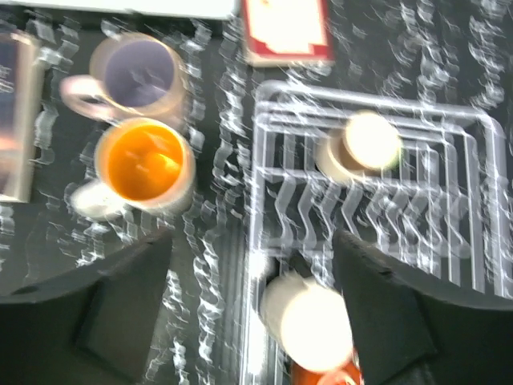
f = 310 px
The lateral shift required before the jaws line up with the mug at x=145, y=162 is 143 mm to the left.
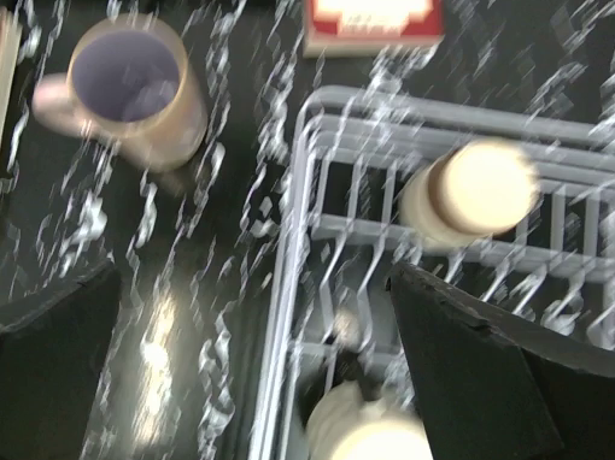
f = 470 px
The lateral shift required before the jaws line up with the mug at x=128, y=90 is 118 mm to the left.
